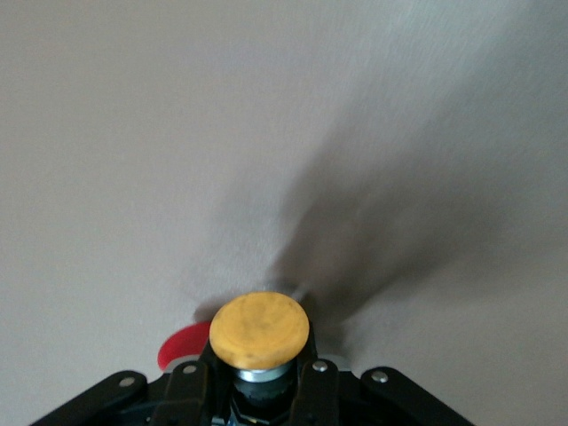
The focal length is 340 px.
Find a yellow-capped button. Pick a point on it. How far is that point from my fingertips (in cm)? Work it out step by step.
Where the fingertips would meet: at (263, 339), depth ≈ 16.4 cm
Yellow-capped button: at (259, 332), depth ≈ 12.3 cm
Ahead = object depth - fingertip depth = 12.3 - 16.4 = -4.1 cm
Right of the fingertips ≈ 0.1 cm
Down from the fingertips ≈ -1.7 cm
Straight-line distance = √(ahead² + right² + down²) = √((-4.1)² + 0.1² + (-1.7)²) = 4.4 cm
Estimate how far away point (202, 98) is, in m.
0.17
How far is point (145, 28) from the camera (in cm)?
16.5
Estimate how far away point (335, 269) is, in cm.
16.9
